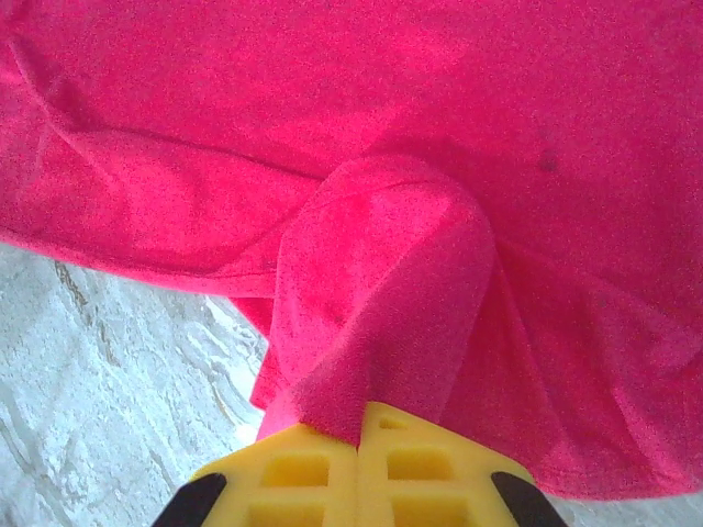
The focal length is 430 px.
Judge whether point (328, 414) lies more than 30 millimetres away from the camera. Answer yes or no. yes
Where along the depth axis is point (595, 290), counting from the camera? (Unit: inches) around 7.2 inches
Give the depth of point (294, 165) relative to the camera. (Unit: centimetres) around 24.6 centimetres
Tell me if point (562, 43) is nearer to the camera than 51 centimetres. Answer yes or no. yes
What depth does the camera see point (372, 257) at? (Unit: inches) around 7.4 inches
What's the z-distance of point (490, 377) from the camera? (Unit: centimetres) around 18.9 centimetres
